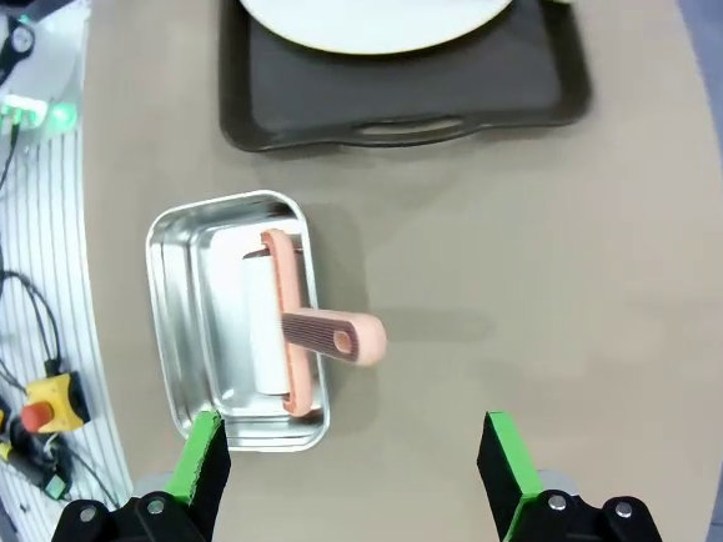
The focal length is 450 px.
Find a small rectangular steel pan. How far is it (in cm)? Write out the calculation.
Position in the image: (182, 312)
Edges: (222, 197), (252, 449)
Span in the image = sqrt((252 - 222)^2 + (449 - 197)^2) = 254 px
True span ≈ 18.6 cm
Depth = focal length * true span / span in the image = 450 * 18.6 / 254 = 33.0 cm
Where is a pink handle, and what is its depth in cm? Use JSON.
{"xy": [332, 335], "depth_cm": 23.3}
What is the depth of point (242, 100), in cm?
33.7
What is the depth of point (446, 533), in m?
0.36
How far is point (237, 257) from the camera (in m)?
0.36
